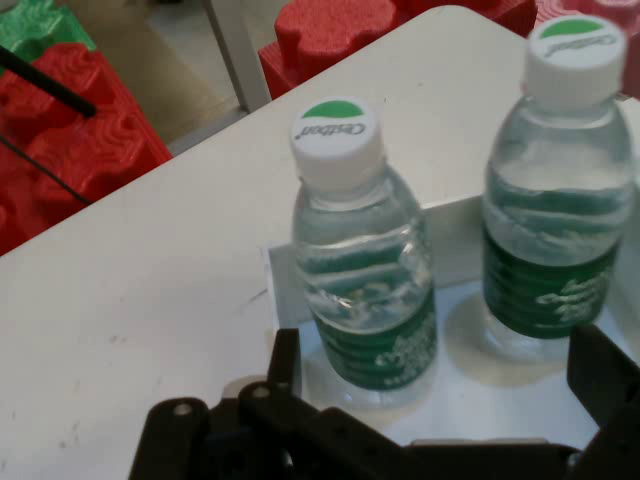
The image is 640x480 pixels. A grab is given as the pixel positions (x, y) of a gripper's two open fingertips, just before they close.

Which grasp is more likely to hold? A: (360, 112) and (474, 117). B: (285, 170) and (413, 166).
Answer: B

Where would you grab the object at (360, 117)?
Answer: [[277, 216], [421, 180]]

